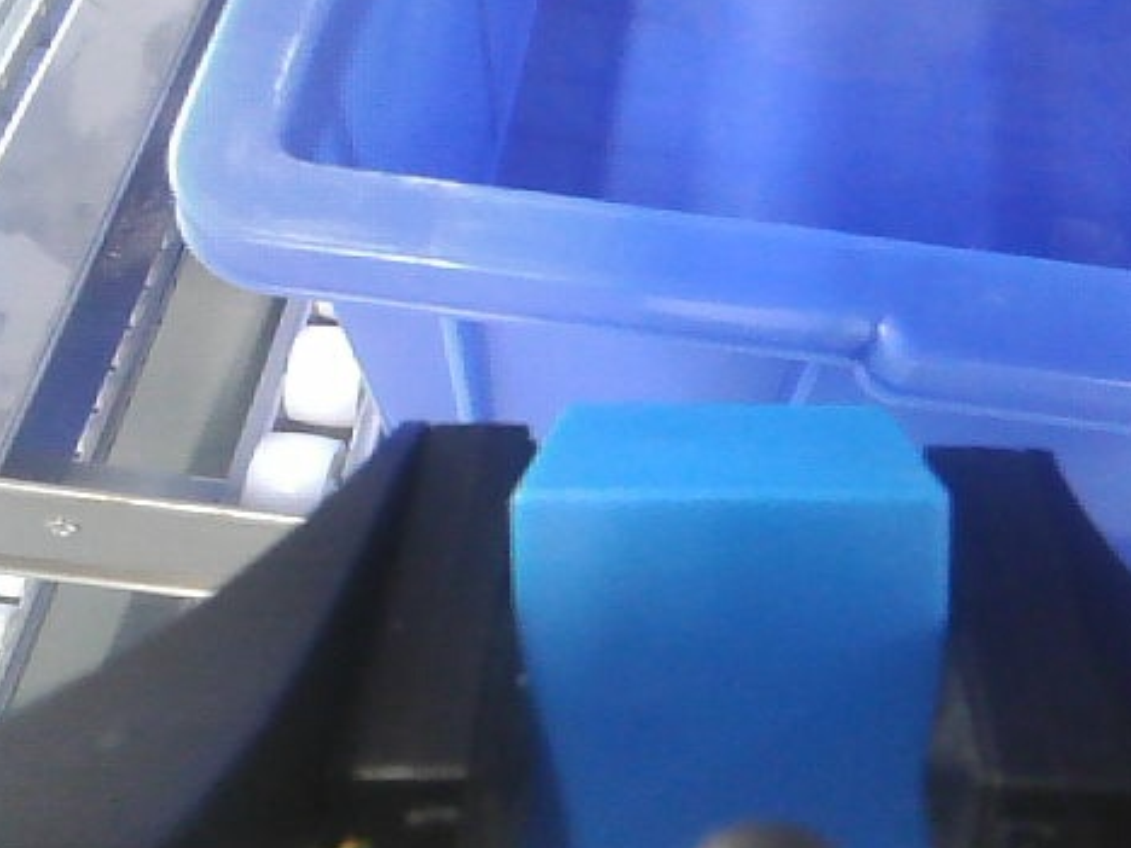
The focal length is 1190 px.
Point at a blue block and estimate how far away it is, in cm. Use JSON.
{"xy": [726, 634], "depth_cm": 9.4}
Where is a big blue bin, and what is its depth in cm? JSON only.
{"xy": [673, 259], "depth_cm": 18.9}
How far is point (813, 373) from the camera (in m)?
0.20
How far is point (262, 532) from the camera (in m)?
0.32
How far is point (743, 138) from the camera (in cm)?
40.7
